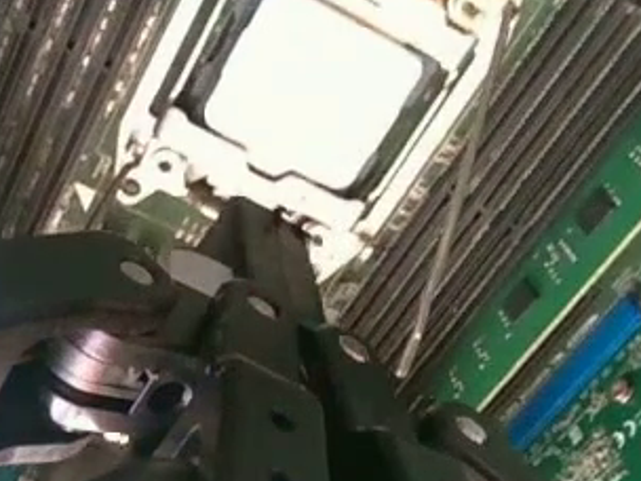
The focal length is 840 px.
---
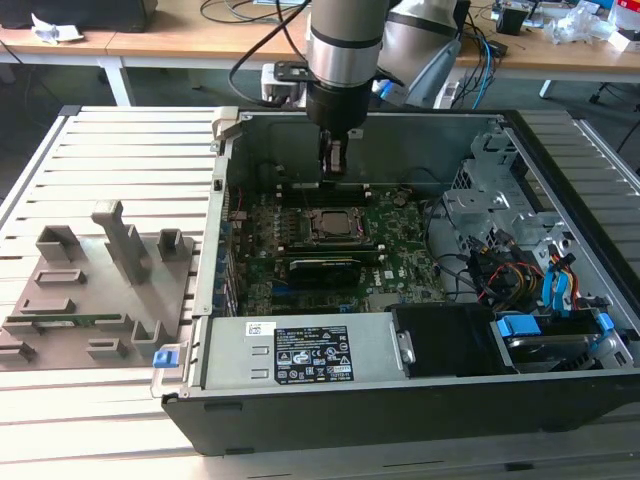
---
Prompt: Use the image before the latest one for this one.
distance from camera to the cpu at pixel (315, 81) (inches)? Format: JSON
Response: {"answer_in": 8.3}

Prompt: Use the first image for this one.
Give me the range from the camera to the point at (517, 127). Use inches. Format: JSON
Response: {"answer_in": 9.0}

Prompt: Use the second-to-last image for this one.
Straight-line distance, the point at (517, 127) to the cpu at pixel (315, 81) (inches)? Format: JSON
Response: {"answer_in": 2.2}

